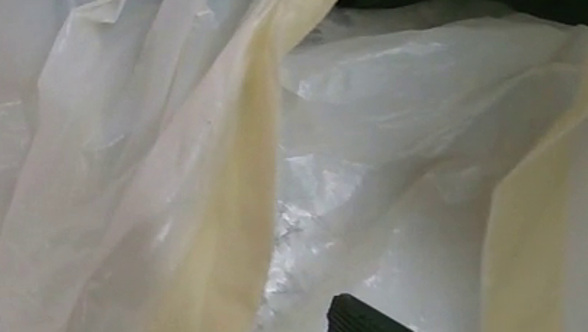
Estimate depth: pixel (565, 125). Reply in plain English.
Somewhere near 218 millimetres.

Work out how far pixel (241, 297) is from pixel (144, 173). Reply in plain English.
Roughly 40 millimetres.

Depth reading at pixel (241, 297)? Reply in plain English.
Somewhere near 154 millimetres.

Depth reading at pixel (256, 203)? Reply in plain English.
Roughly 153 millimetres.

Is the separation between pixel (568, 190) and the camera under 100 millimetres?
No.

